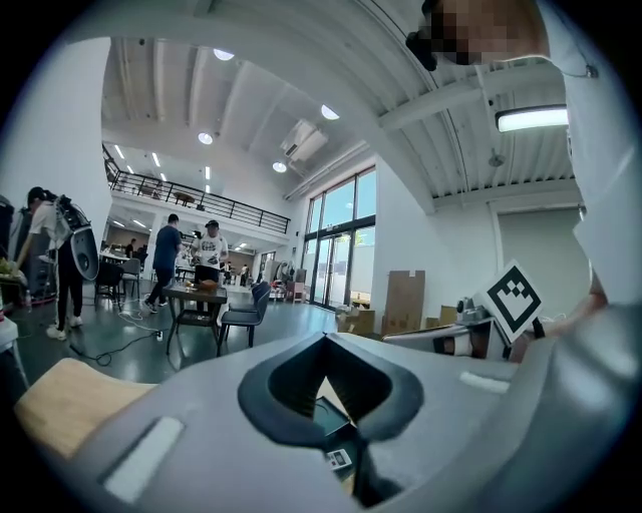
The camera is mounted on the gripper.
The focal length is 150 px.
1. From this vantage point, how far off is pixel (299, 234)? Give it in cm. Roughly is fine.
Somewhere near 590 cm.
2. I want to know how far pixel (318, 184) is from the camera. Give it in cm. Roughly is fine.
It's about 525 cm away.
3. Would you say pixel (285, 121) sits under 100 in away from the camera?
No
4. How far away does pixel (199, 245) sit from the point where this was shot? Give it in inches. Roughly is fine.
Estimated at 75 in.
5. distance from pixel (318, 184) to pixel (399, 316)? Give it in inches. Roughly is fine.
Roughly 194 in in a straight line.
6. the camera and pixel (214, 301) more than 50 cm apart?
Yes
